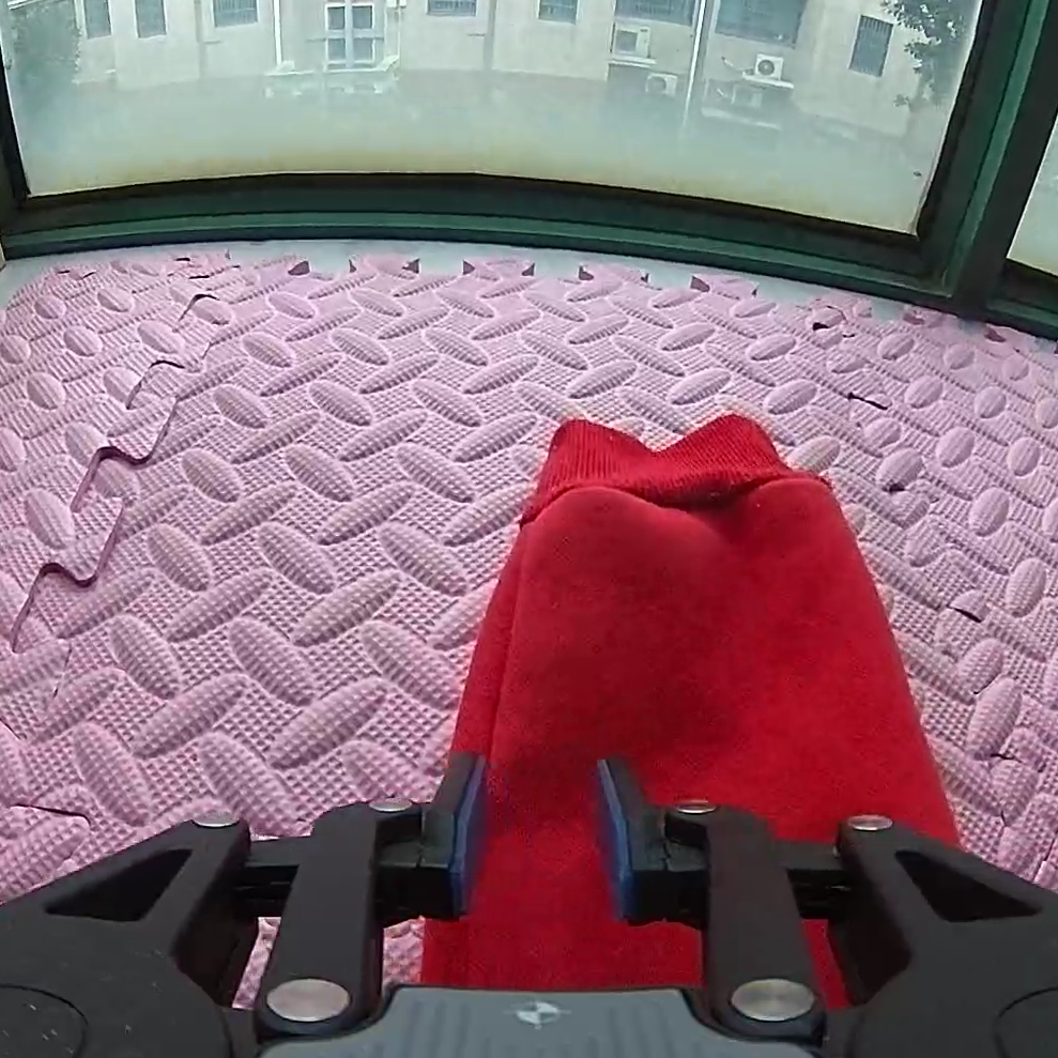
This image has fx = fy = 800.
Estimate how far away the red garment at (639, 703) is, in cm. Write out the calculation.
True size: about 11.1 cm
Edges: (460, 708), (910, 696)
Apparent size = sqrt((910 - 460)^2 + (708 - 696)^2) = 450 px
Distance = focal length * true size / apparent size = 800 * 11.1 / 450 = 19.7 cm
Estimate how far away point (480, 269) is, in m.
0.353
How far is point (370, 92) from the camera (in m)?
0.370
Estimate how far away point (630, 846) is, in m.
0.102
